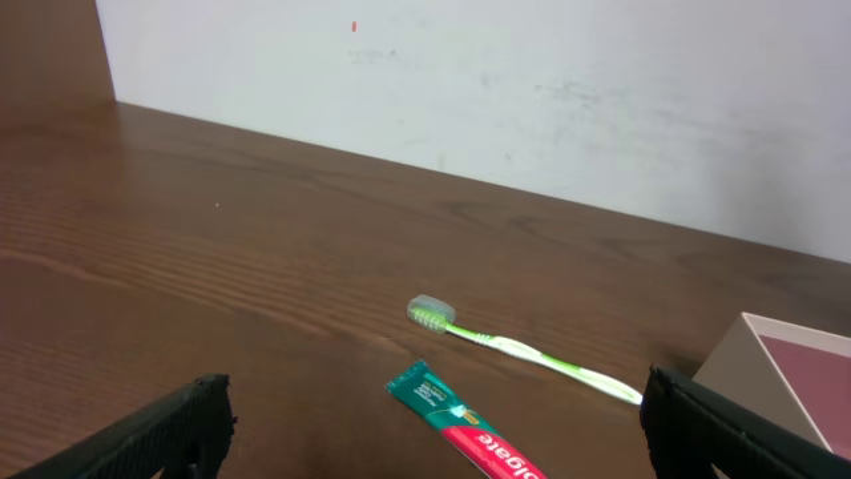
> Which is nearer the gripper: the green toothbrush, or the toothpaste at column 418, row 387?
toothpaste
